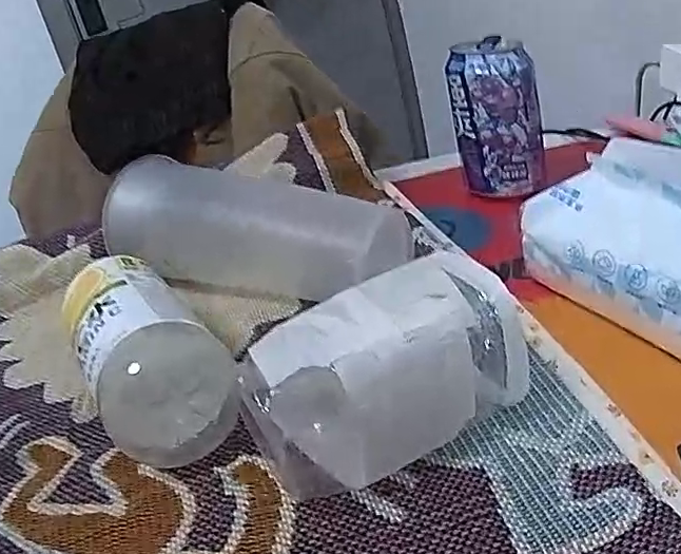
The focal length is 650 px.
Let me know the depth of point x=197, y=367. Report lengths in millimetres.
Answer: It's about 262 mm away.
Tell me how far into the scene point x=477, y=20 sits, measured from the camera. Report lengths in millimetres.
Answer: Depth: 1365 mm.
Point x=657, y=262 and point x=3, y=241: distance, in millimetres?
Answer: I'd say 1730 mm.
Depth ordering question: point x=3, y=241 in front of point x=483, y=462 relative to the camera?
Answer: No
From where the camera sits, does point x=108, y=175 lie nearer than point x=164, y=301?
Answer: No
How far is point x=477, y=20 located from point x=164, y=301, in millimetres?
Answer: I'd say 1290 mm.
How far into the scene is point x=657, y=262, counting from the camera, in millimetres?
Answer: Somewhere near 279 mm.
